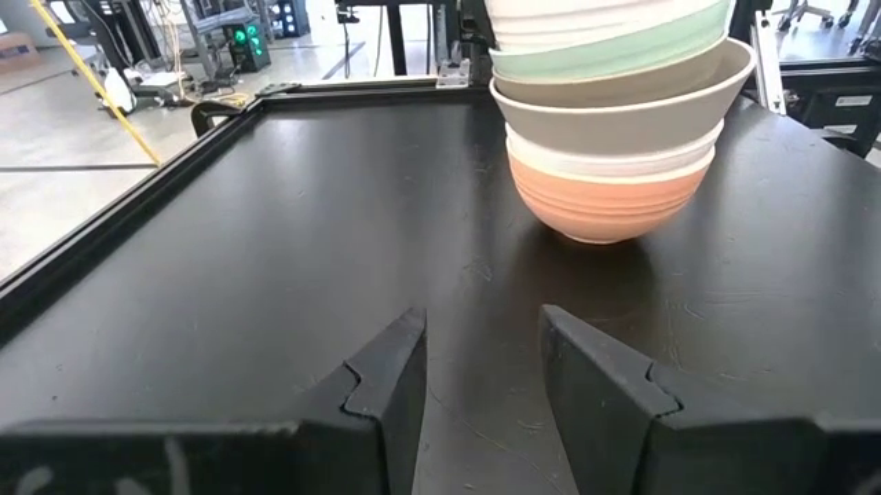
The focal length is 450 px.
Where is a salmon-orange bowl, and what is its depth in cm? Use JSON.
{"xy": [600, 211], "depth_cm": 28.8}
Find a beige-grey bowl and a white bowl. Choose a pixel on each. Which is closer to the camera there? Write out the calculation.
Beige-grey bowl: at (655, 83), depth: about 24.0 cm
White bowl: at (560, 164), depth: about 28.0 cm
Compare the depths: 24.0 < 28.0
Closer to the camera: beige-grey bowl
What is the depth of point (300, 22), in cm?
538.2
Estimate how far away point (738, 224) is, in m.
0.371
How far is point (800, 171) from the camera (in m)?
0.436
